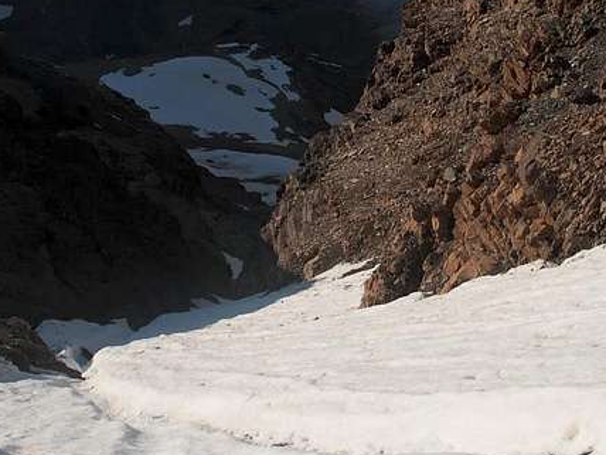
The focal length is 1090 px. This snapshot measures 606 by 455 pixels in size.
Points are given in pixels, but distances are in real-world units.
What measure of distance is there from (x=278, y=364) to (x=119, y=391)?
2.25 meters

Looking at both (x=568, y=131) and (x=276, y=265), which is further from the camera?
(x=276, y=265)

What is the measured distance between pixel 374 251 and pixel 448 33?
6.51 m

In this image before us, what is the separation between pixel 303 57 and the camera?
78.7 metres

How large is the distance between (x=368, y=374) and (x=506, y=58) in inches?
546

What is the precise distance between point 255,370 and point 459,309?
152 inches

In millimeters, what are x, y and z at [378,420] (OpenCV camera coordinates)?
(576, 1448, 8375)

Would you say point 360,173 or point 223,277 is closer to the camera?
point 360,173

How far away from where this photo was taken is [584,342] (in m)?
9.74

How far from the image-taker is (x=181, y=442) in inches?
388

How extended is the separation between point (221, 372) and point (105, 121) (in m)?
35.0

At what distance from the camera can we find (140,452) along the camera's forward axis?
31.2 ft

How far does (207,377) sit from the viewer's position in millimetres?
13314

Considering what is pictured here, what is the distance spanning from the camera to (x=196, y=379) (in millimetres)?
13445

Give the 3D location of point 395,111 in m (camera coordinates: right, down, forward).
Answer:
(2.67, -3.33, 31.17)

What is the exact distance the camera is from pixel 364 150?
107ft

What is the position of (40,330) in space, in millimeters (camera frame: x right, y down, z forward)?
(-6955, 2719, 29440)

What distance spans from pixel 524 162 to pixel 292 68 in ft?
185

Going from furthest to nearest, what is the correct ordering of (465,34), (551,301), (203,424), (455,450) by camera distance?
1. (465,34)
2. (551,301)
3. (203,424)
4. (455,450)

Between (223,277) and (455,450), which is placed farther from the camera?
(223,277)

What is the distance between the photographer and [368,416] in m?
8.58

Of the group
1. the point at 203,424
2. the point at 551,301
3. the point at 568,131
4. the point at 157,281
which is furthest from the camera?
the point at 157,281

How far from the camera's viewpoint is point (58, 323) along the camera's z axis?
99.8 feet
